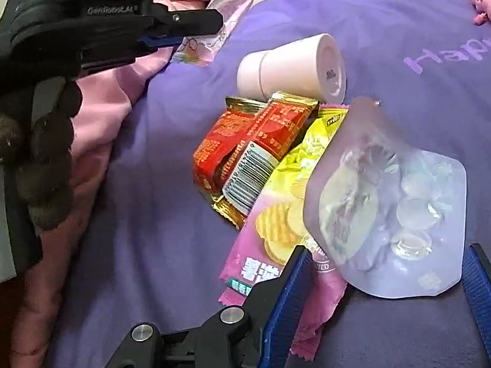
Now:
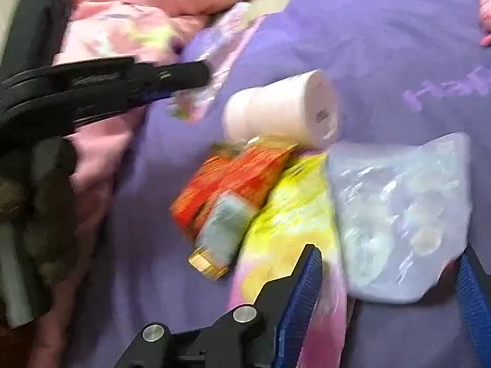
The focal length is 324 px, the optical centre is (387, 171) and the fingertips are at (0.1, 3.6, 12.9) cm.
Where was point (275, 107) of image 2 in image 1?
[288, 65]
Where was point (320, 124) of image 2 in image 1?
[329, 82]
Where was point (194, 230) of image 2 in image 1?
[215, 180]
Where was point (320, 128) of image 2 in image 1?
[329, 85]
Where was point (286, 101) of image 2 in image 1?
[298, 59]
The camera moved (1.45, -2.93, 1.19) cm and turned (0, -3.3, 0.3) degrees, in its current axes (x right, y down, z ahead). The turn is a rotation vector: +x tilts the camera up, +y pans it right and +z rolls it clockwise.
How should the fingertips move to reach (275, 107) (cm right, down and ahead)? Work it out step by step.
Same point in image 1: (288, 65)
Lens distortion: too large to triangulate
Depth by eye ~ 18.3 cm
Right of the camera ~ -6.6 cm
Down from the camera ~ -3.8 cm
Offset = (right, down, depth) - fingertips = (-6.6, -3.8, 18.3) - (0.1, 3.6, 12.9) = (-6.7, -7.4, 5.4) cm
Between the fingers? no
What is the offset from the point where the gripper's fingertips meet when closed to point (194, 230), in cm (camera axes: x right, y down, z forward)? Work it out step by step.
Same point in image 1: (215, 180)
Lens distortion: too large to triangulate
Depth by eye ~ 15.2 cm
Right of the camera ~ -10.5 cm
Down from the camera ~ 3.2 cm
Offset = (right, down, depth) - fingertips = (-10.5, 3.2, 15.2) - (0.1, 3.6, 12.9) = (-10.6, -0.4, 2.3) cm
Between the fingers? no
